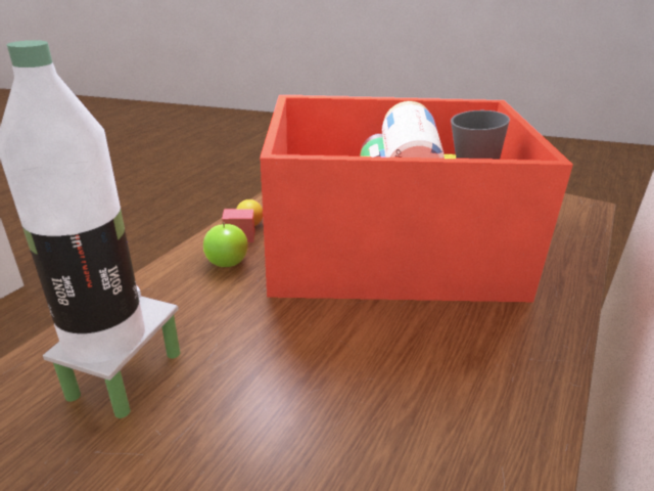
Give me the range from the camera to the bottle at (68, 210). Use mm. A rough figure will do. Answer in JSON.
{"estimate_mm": 454}
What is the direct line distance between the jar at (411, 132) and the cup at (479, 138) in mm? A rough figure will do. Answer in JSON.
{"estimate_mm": 104}
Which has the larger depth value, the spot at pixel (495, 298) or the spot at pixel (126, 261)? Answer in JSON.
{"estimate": "spot at pixel (495, 298)"}
